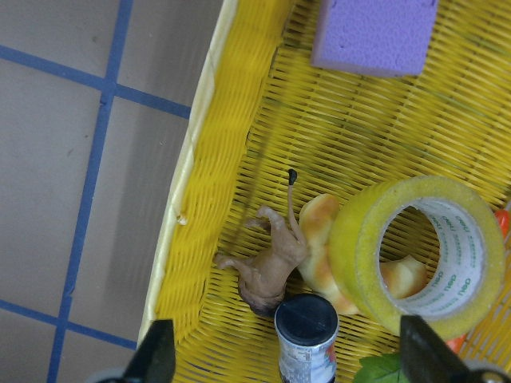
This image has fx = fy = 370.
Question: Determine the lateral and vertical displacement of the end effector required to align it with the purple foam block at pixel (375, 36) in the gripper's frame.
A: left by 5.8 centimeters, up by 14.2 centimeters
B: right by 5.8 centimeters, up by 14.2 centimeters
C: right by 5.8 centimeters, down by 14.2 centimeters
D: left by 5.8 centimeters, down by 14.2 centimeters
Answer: B: right by 5.8 centimeters, up by 14.2 centimeters

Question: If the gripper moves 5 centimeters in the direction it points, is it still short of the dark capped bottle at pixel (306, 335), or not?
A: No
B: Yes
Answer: B: Yes

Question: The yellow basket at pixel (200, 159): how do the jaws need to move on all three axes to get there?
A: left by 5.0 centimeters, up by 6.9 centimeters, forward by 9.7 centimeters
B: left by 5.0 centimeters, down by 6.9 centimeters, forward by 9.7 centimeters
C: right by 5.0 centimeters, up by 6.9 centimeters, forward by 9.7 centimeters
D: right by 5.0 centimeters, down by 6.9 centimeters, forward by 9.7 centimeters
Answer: A: left by 5.0 centimeters, up by 6.9 centimeters, forward by 9.7 centimeters

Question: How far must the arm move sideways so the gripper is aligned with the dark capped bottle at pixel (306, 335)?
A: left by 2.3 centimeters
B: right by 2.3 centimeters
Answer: B: right by 2.3 centimeters

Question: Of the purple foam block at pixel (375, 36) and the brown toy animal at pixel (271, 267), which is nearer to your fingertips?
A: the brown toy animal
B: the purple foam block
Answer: A: the brown toy animal

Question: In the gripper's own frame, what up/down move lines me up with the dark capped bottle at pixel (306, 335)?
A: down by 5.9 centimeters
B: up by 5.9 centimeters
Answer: A: down by 5.9 centimeters

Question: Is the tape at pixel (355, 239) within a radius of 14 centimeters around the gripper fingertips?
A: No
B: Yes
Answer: B: Yes

